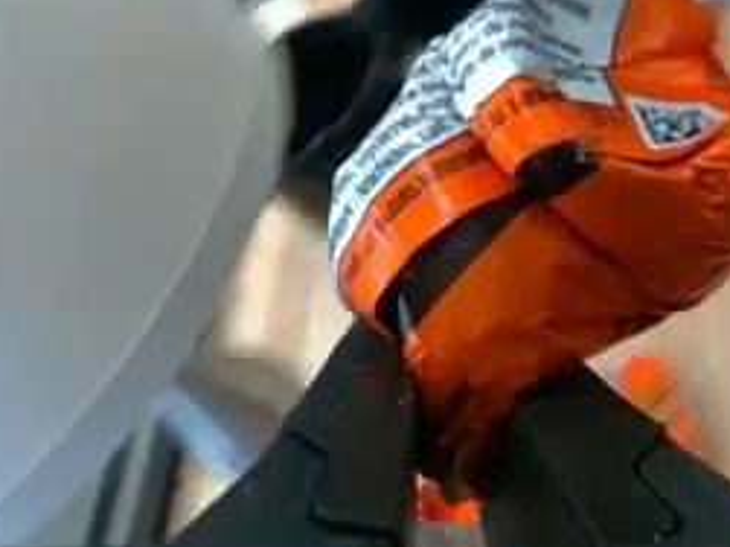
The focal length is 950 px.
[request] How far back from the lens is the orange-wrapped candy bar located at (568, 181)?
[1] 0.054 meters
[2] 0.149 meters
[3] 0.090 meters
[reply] 3
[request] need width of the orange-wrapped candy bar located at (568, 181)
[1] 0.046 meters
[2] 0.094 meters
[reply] 1
